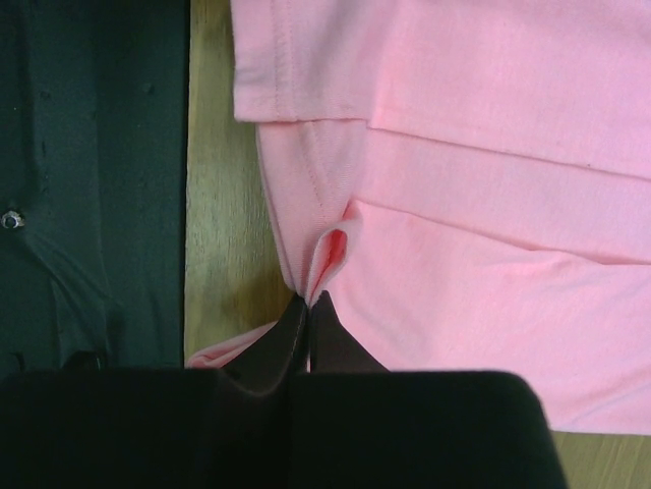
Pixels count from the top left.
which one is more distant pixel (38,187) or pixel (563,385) Pixel (563,385)
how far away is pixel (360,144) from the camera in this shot 180 millimetres
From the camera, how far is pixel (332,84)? 165 millimetres
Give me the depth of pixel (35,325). 205 millimetres
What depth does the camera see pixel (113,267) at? 200 millimetres
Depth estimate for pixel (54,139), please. 180 millimetres
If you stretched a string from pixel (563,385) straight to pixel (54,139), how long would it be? 311 millimetres
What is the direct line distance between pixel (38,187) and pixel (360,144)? 151 millimetres
